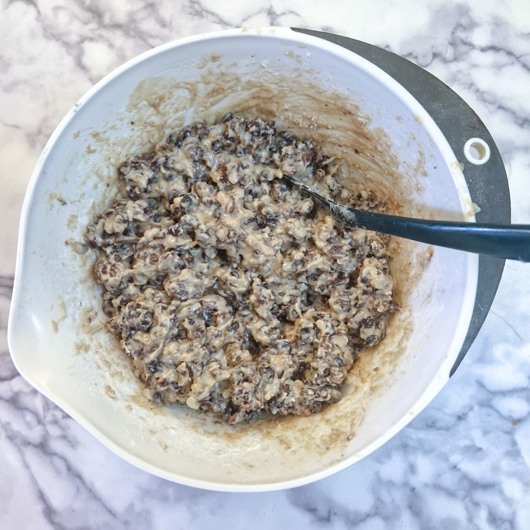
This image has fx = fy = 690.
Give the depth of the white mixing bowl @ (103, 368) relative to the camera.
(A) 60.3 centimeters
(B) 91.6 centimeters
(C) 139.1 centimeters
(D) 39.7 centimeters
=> D
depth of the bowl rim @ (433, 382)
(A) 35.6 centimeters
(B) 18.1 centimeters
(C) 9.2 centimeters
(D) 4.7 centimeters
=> A
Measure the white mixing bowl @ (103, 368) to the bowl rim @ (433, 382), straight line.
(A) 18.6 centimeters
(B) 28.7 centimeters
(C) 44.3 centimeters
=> A
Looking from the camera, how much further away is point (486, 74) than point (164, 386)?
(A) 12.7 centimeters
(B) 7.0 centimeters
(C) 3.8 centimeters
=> B
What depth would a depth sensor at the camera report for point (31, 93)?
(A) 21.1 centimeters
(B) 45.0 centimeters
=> B
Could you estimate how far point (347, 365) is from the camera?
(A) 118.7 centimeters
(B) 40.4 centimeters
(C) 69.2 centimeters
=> B
